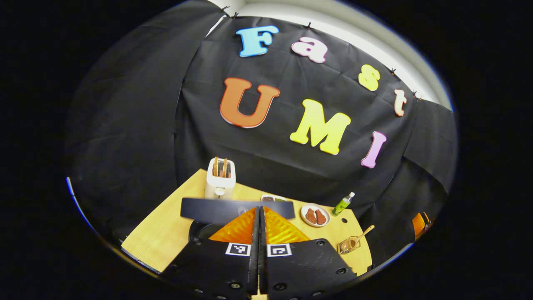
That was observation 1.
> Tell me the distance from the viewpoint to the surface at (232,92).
649mm
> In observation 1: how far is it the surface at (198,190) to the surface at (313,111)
769mm
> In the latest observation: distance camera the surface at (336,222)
596mm
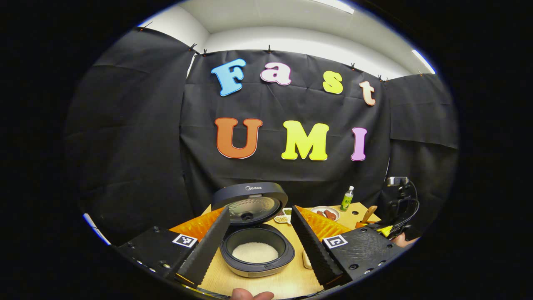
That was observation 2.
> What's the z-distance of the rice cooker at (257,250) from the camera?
368mm
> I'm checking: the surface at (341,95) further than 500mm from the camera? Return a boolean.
true
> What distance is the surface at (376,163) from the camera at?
809mm
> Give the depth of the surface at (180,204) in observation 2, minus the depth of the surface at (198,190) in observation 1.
178mm
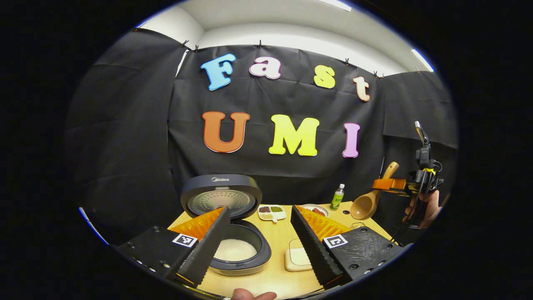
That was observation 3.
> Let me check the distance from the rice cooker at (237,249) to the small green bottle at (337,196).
628mm
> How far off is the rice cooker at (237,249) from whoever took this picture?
341mm
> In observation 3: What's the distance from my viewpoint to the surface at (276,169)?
864mm
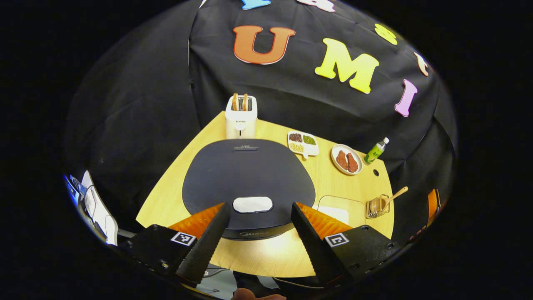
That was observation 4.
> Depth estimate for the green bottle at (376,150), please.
504mm
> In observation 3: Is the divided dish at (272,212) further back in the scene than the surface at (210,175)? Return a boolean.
true
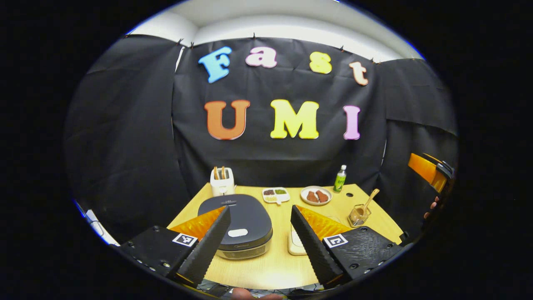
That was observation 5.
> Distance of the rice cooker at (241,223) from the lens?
297mm
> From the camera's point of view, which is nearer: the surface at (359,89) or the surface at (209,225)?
the surface at (209,225)
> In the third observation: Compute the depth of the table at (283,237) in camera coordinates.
465mm
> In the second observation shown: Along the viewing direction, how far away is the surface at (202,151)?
818mm
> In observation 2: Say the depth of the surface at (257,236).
409mm
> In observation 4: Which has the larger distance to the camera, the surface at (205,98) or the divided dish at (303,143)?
the surface at (205,98)
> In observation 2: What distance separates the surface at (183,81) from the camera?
670mm
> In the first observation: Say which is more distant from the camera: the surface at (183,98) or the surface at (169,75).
the surface at (183,98)
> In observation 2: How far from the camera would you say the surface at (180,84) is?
655mm
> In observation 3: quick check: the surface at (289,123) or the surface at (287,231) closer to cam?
the surface at (287,231)
